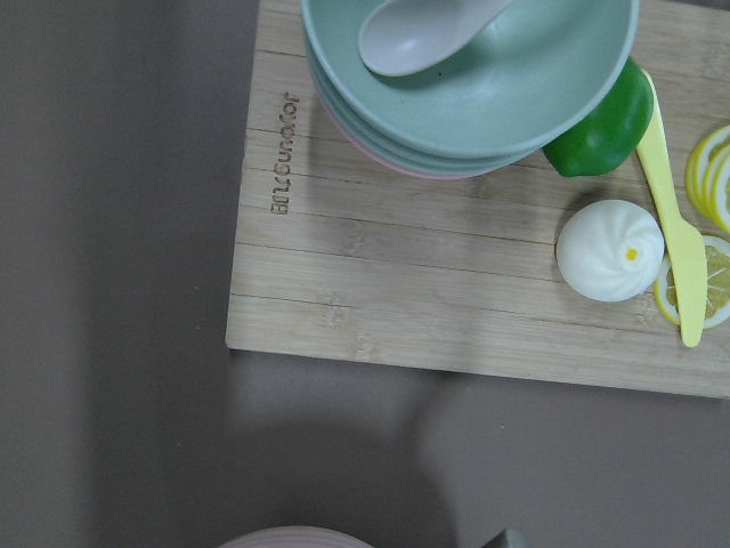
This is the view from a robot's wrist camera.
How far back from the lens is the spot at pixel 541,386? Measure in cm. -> 35.0 centimetres.
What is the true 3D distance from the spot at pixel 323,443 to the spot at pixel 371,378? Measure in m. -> 0.053 metres.
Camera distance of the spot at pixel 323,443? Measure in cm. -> 34.5 centimetres.
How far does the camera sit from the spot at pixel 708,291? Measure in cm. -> 33.0 centimetres.
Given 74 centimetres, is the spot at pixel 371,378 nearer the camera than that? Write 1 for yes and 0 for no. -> 1
